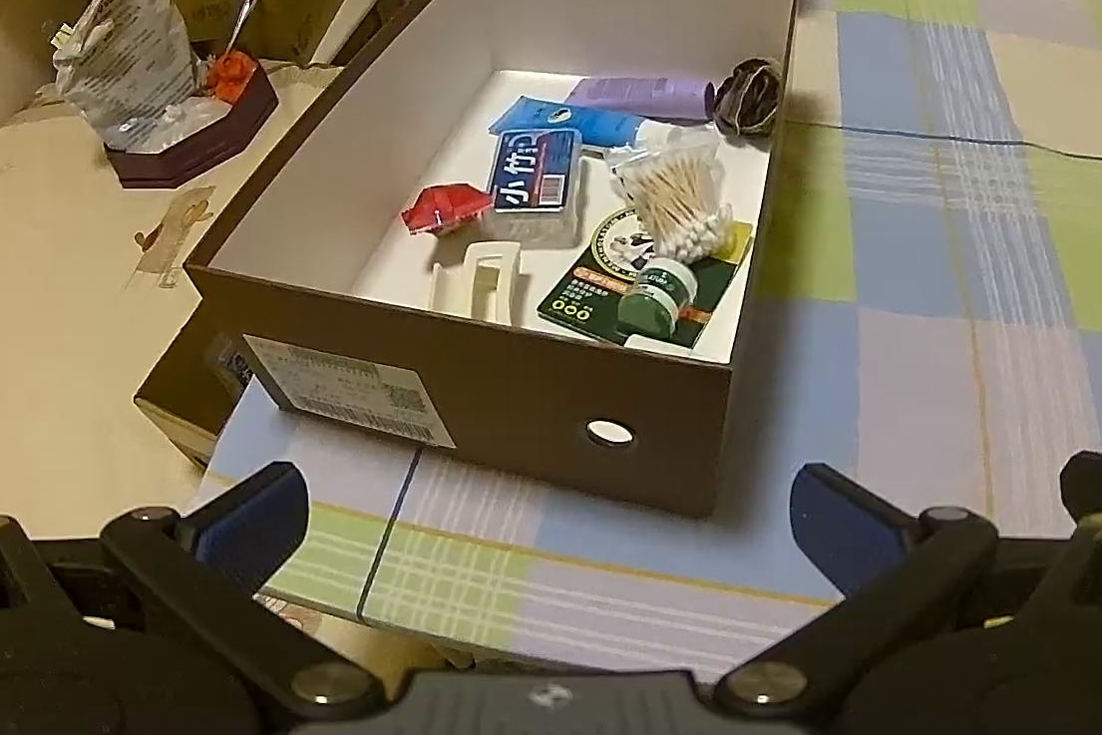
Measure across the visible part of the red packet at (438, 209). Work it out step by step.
True size ≈ 5.0 cm
Edges: (405, 226), (480, 189)
Size in the image = √((480 - 405)² + (226 - 189)²) = 84 px
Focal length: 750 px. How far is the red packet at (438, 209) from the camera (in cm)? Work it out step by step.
Distance from the camera = focal length · true size / size in the image = 750 · 5.0 / 84 = 44.6 cm
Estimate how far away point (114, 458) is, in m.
0.71
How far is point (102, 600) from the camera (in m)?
0.08
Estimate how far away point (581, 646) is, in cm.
29.4
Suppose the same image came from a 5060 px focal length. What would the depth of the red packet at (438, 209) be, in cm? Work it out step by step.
Distance from the camera = focal length · true size / size in the image = 5060 · 5.0 / 84 = 301.2 cm
